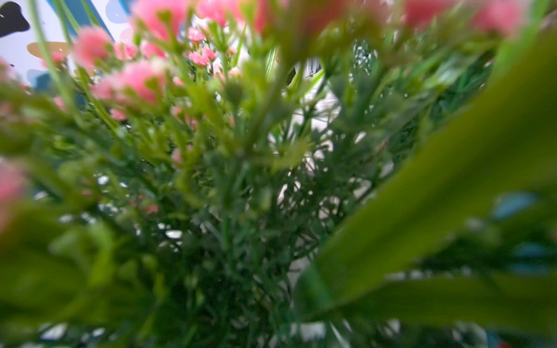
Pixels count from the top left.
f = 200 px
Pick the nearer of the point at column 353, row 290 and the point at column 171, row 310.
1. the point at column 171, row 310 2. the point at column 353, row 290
2. the point at column 353, row 290
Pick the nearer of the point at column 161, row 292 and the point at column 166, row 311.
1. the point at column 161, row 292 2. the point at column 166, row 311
1. the point at column 161, row 292
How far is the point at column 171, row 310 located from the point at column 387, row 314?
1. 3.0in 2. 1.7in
1. 3.0in
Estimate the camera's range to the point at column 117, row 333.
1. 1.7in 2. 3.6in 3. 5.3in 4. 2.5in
1. 1.7in
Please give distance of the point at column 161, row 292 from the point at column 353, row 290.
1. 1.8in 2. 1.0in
1. 1.8in
